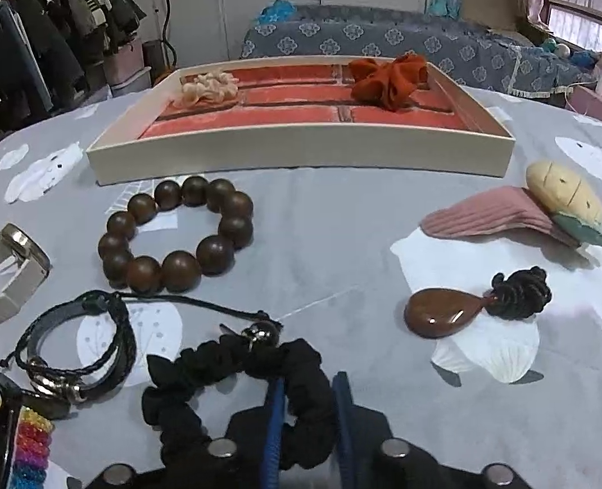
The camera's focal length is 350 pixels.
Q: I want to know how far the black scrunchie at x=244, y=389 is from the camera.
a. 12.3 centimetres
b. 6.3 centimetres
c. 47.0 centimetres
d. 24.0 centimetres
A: a
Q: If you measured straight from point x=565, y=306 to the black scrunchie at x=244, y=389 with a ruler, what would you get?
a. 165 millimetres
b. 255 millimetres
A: a
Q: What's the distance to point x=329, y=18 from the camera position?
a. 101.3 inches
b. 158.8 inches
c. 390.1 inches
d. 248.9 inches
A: a
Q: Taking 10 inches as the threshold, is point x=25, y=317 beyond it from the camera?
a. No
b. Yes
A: a
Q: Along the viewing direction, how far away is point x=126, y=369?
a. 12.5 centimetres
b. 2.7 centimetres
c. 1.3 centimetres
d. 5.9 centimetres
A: a
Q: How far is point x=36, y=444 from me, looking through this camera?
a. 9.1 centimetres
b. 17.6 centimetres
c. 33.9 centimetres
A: a
